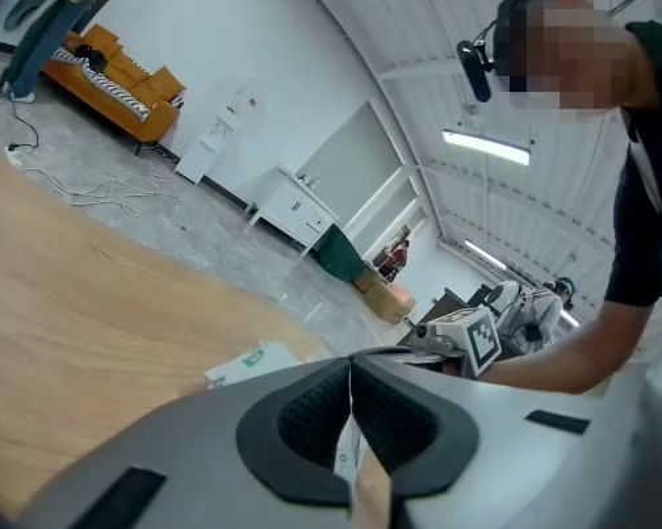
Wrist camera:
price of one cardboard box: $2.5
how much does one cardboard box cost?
one cardboard box costs $2.5.
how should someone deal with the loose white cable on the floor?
coil it up and avoid tripping
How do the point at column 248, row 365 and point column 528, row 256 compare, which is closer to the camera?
the point at column 248, row 365
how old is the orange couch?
i can't tell its age from a photo.
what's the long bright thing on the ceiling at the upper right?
a light fixture
